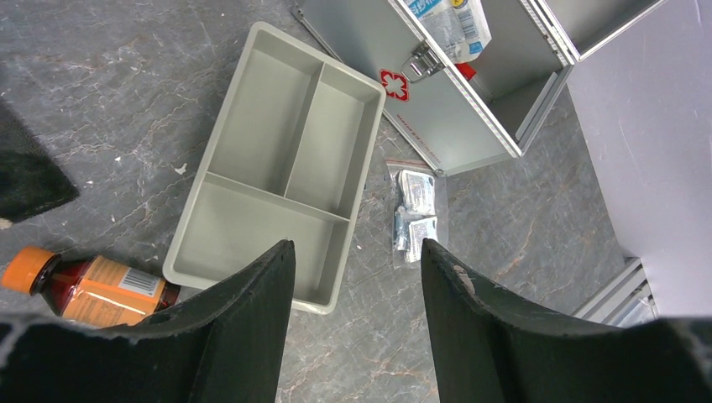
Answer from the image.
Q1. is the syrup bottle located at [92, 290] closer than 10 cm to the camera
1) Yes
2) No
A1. 2) No

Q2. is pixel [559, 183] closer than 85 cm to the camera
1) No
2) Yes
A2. 2) Yes

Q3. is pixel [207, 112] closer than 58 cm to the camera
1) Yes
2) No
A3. 1) Yes

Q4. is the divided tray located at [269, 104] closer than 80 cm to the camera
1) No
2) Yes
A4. 2) Yes

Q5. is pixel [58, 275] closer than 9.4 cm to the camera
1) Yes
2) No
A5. 2) No

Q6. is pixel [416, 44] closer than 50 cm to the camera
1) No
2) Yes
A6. 2) Yes

